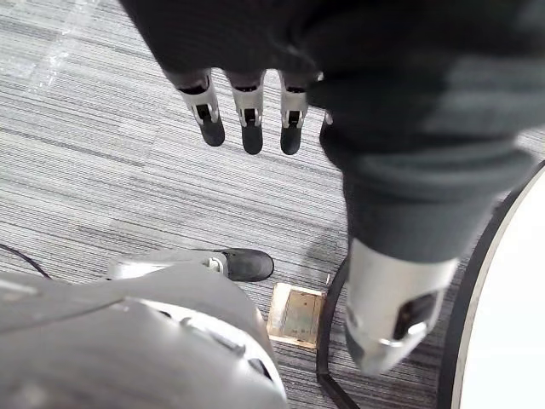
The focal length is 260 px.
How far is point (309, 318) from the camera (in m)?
0.525
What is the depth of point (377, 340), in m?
0.080
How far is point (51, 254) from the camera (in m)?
0.512
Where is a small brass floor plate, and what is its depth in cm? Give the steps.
Pixel: (295, 306)
Opposite edges: (289, 343), (300, 287)
Span in the image = sqrt((300 - 289)^2 + (343 - 287)^2) = 57 px
Actual span: about 11.0 cm
Distance = focal length * actual span / span in the image = 260 * 11.0 / 57 = 50.2 cm
